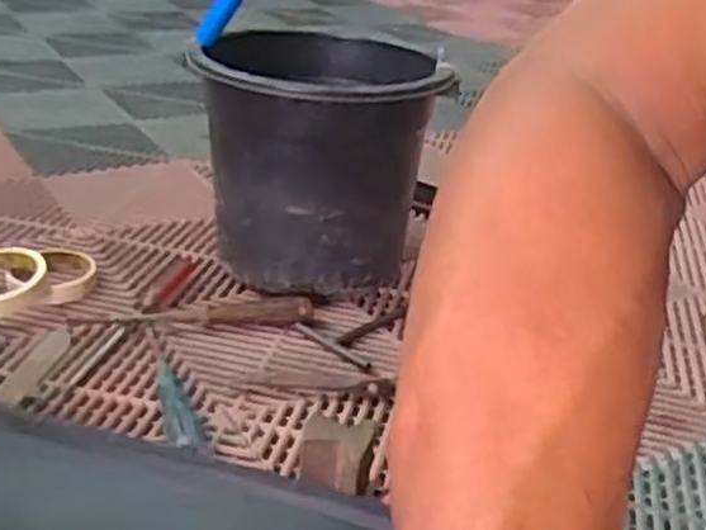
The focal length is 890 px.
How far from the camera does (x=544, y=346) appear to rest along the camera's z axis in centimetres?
22.5

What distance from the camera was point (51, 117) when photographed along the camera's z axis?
1.515m

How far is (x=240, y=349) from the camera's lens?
33.28 inches

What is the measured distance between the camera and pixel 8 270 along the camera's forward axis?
92.8 centimetres

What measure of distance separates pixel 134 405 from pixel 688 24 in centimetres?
61.7

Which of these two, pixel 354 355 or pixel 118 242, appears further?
pixel 118 242

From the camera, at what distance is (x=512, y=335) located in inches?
8.88

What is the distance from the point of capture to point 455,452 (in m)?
0.216

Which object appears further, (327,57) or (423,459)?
(327,57)

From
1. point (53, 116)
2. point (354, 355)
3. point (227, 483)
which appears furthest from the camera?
point (53, 116)

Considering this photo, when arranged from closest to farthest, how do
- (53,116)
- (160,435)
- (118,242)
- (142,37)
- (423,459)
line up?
(423,459) → (160,435) → (118,242) → (53,116) → (142,37)

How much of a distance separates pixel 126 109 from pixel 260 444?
3.470ft

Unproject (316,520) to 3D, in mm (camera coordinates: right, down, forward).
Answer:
(-11, 77, 269)

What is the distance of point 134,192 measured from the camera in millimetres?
1274

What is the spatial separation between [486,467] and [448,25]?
2749mm

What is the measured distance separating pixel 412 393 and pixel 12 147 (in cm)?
126.0

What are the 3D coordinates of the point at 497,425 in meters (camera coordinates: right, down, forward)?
(0.035, 0.039, 0.215)

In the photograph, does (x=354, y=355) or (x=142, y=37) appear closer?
(x=354, y=355)

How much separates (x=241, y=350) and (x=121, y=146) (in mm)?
686

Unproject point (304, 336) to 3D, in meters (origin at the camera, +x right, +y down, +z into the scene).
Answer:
(-0.047, 0.070, 0.878)

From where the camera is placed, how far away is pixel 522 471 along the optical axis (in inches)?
8.19

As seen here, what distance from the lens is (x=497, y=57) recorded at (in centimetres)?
222.8

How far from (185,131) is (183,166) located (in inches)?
6.94
